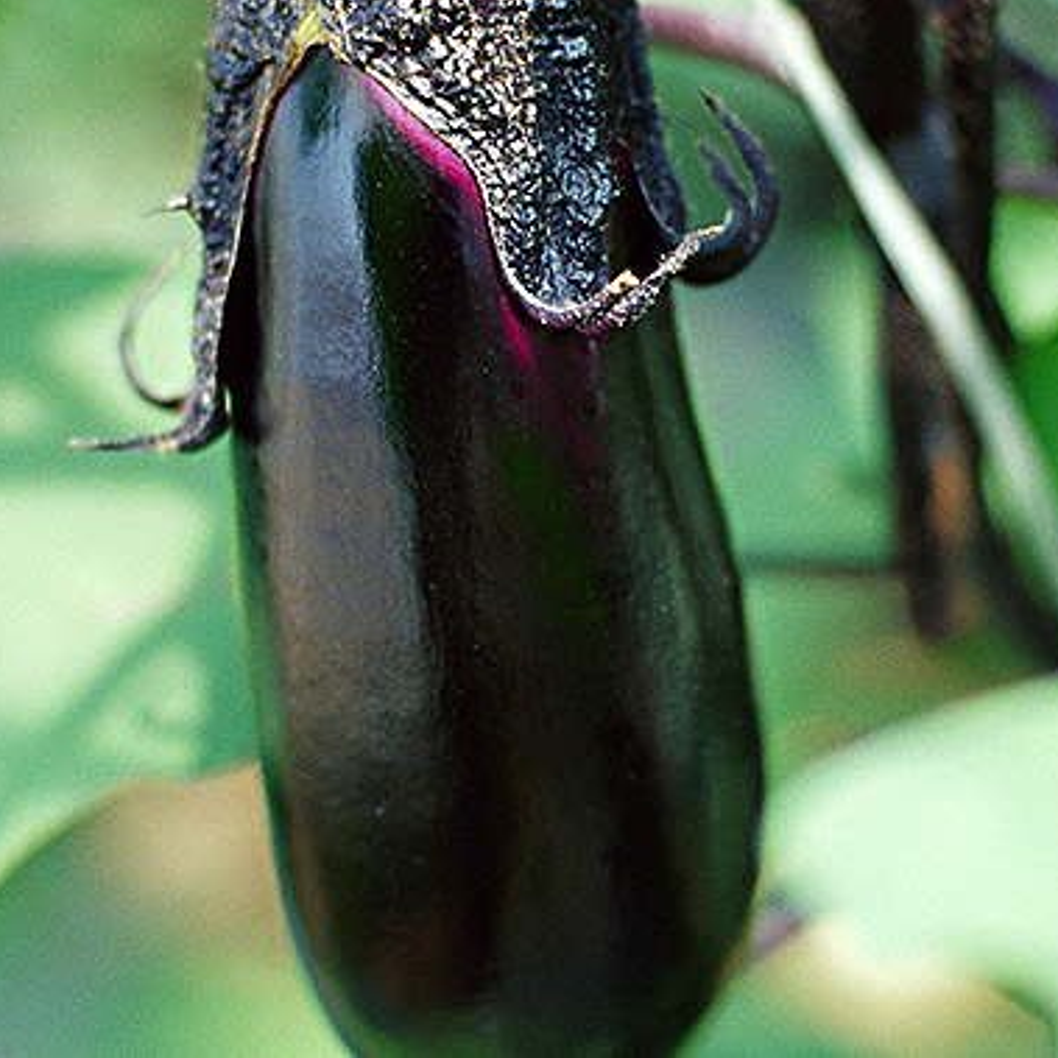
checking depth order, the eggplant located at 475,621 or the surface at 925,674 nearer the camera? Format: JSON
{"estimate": "eggplant located at 475,621"}
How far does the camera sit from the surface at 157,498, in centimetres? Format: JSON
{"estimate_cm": 47.0}
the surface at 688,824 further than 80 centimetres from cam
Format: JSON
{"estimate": false}
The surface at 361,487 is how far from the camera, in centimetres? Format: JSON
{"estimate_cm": 34.6}
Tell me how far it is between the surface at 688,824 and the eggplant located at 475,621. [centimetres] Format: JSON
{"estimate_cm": 4.1}
